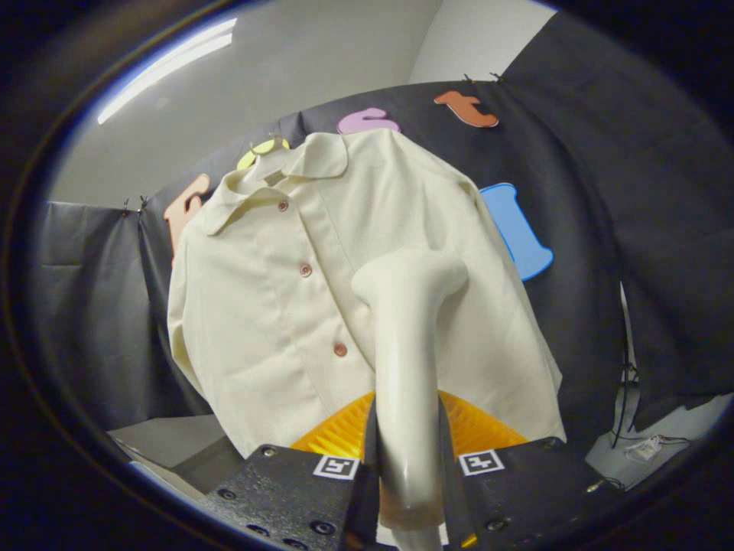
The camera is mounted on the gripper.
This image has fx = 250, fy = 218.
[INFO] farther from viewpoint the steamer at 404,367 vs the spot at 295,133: spot at 295,133
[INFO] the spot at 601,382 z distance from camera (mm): 435
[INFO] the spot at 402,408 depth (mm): 104
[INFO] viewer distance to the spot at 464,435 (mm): 80
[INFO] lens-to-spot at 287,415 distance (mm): 222
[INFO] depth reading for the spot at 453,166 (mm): 638
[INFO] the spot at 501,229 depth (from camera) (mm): 579
